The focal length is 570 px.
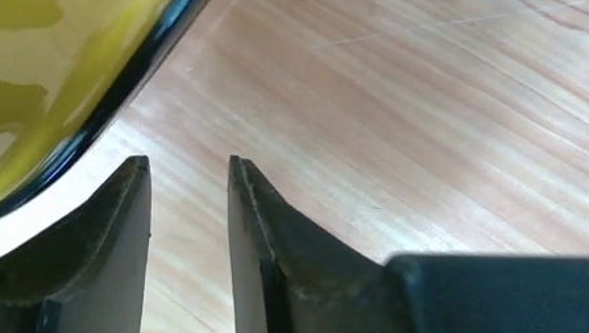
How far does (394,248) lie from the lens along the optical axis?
0.790ft

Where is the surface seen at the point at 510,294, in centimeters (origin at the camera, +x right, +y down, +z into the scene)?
(1.2, 0.7, 3.7)

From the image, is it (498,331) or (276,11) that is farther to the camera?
(276,11)

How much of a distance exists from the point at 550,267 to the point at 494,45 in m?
0.20

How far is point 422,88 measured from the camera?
0.22 m

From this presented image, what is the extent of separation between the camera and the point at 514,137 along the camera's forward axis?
0.23 m

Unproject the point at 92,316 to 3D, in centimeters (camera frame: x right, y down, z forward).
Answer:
(-2.6, 1.9, 7.1)

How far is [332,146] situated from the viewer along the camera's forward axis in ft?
0.76

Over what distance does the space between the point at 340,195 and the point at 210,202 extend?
0.174 ft

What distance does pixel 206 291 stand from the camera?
24.7 centimetres

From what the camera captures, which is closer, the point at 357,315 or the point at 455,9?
the point at 357,315

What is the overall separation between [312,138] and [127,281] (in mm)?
133

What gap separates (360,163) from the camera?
232 millimetres

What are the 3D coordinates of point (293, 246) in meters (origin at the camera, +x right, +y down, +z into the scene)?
(-0.001, 0.012, 0.090)

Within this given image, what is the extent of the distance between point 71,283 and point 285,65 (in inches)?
6.51

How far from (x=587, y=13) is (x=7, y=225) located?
0.25 meters

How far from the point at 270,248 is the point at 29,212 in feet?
0.62

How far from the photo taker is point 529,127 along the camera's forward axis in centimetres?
22.7

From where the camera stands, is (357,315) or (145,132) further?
(145,132)

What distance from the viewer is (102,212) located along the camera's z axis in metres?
0.10

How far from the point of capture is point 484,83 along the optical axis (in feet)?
0.73
